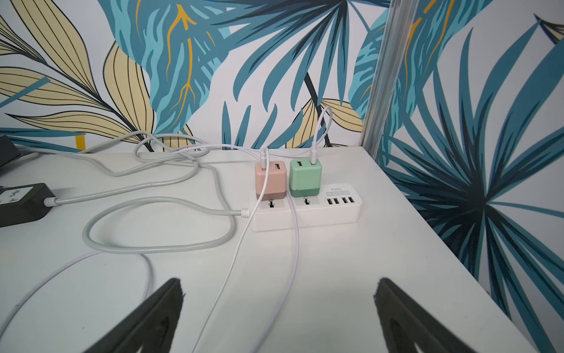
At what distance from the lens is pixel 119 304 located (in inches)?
7.87

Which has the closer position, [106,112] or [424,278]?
[424,278]

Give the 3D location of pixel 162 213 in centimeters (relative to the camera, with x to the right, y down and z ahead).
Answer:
(-18.2, 5.2, 30.0)

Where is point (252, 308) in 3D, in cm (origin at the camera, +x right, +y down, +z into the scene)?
(-3.0, 12.3, 20.0)

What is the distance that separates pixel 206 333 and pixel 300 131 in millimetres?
409

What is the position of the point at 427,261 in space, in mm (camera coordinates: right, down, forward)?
(176, 96, 247)

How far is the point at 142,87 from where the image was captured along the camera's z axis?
0.407m

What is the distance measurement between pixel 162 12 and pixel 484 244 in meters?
0.608

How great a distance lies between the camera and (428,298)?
21.3 centimetres

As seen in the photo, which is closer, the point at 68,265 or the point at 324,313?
the point at 324,313

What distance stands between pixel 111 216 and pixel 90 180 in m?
0.129

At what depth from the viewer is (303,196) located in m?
0.285

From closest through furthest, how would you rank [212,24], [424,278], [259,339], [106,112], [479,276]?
[259,339]
[424,278]
[479,276]
[212,24]
[106,112]

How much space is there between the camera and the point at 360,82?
45.2 cm

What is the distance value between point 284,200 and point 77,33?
472 mm

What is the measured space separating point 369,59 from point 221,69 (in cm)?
31.6

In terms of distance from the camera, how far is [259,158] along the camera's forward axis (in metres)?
0.426

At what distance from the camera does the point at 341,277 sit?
8.99 inches

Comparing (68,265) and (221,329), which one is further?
(68,265)

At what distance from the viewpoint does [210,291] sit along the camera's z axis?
0.695 feet

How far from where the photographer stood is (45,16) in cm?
33.6

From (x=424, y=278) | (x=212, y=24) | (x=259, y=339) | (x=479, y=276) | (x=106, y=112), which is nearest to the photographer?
(x=259, y=339)

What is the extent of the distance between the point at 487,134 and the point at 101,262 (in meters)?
0.498
